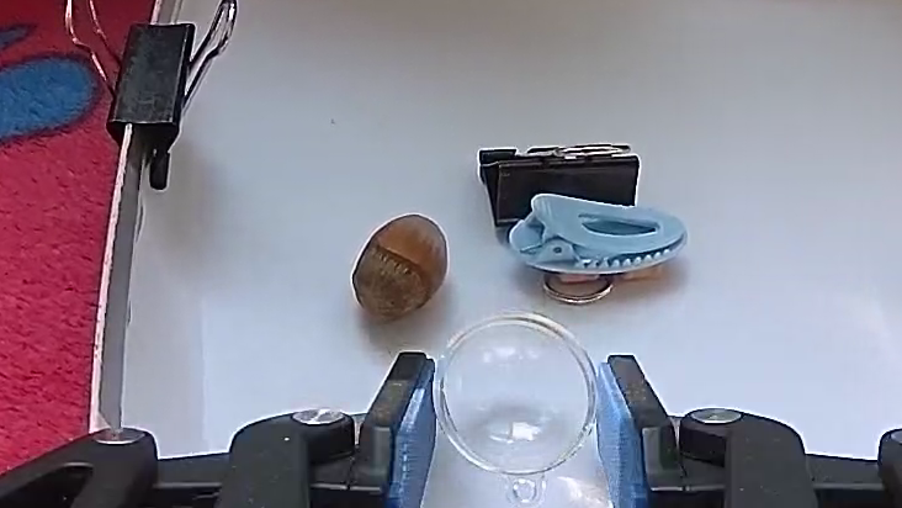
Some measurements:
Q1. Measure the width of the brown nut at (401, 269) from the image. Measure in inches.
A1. 0.9 in

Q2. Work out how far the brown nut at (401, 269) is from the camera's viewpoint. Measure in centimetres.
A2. 18.1 cm

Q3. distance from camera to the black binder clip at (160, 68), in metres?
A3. 0.184 m

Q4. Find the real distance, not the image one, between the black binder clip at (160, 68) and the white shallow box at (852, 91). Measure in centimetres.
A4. 19.7 cm

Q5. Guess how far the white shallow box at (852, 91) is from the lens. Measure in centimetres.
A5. 27.0 cm

